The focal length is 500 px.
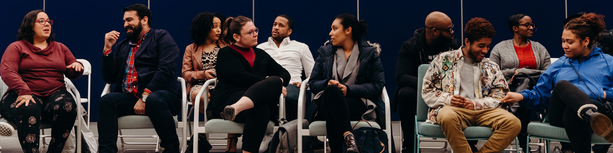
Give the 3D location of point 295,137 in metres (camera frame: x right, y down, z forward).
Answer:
(-0.08, 0.41, 3.32)

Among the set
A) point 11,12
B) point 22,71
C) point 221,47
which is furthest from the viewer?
point 11,12

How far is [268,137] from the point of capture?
3.47 m

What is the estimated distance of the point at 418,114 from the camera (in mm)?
3344

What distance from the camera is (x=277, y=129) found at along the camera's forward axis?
3.49 metres

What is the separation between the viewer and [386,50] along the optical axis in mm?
5297

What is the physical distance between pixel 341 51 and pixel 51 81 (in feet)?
6.92

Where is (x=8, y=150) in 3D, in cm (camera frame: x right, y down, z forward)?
(-256, 64, 425)

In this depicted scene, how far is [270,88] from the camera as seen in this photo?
10.8 ft

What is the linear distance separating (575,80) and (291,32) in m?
2.49

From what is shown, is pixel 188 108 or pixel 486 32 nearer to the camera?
pixel 486 32

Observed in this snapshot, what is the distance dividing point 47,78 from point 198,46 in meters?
1.27

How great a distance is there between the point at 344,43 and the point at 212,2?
82.0 inches

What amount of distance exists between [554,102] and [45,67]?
3.43m

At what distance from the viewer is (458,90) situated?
326 centimetres

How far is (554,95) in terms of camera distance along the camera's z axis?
119 inches

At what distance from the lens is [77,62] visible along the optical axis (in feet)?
12.1

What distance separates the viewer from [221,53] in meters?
3.49

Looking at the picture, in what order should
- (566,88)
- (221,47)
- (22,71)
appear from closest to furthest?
(566,88)
(22,71)
(221,47)

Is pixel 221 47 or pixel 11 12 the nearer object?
pixel 221 47

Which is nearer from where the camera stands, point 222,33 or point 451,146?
point 451,146

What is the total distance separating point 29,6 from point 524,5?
5.24 m

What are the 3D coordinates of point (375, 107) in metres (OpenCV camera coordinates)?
(0.47, 0.21, 3.38)
